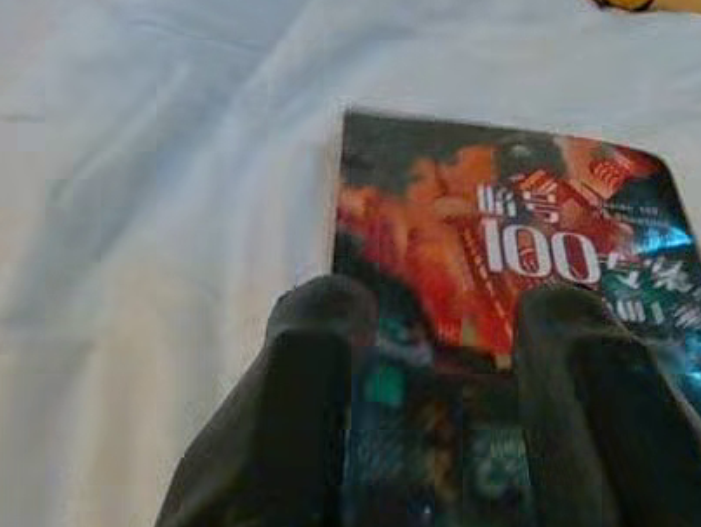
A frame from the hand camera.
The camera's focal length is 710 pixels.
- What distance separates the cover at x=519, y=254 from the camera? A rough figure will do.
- 26 cm.
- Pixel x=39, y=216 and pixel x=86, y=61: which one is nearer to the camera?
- Pixel x=39, y=216.
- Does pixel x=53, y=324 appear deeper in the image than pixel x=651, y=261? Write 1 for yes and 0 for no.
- 0
